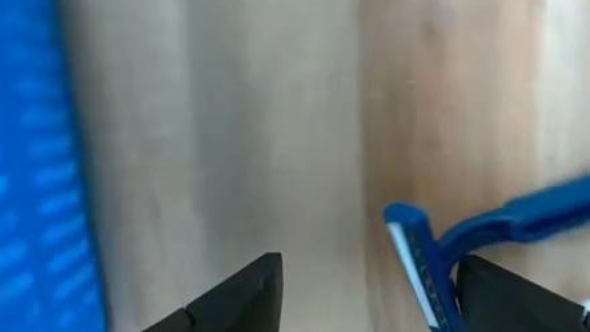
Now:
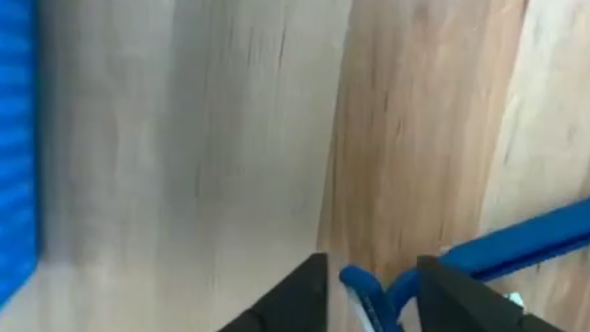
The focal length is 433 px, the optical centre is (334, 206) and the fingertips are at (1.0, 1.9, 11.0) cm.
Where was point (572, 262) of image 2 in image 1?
out of view
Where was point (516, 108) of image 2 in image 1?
[548, 105]
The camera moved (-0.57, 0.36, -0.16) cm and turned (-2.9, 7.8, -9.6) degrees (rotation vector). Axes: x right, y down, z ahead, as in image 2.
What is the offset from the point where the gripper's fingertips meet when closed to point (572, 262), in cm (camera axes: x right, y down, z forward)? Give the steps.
In image 1: out of view, so can't triangulate
Depth ≈ 12.1 cm
Right of the camera = (x - centre x) × depth / focal length = (572 - 334) × 12.1 / 433 = 6.7 cm
Down from the camera = (y - centre y) × depth / focal length = (262 - 206) × 12.1 / 433 = 1.6 cm
From the fingertips = (right, down, depth) - fingertips = (6.7, 1.6, 12.1) - (1.0, 1.9, 11.0) = (5.7, -0.3, 1.1) cm
Between the fingers? no
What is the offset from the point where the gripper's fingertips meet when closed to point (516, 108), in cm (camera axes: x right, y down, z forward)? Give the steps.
In image 1: (548, 105)
Lens distortion: small
Without the rotation = (548, 105) rotated by (2.9, -7.8, 9.6) degrees = (496, 119)
Disparity in x = 496 - 516 = -20 px
Pixels from centre = 496 - 334 = 162 px
Depth = (focal length × move right - pixels from centre × move ahead) / disparity = (433 × (-0.57) - 162 × (-0.16)) / (-20) = (-246.81 - (-25.92)) / (-20) = -220.89 / (-20) = 11.0 cm
Right of the camera = (x - centre x) × depth / focal length = (516 - 334) × 11.0 / 433 = 4.6 cm
Down from the camera = (y - centre y) × depth / focal length = (108 - 206) × 11.0 / 433 = -2.5 cm
From the fingertips = (right, down, depth) - fingertips = (4.6, -2.5, 11.0) - (1.0, 1.9, 11.0) = (3.6, -4.4, 0.0) cm
Between the fingers? no
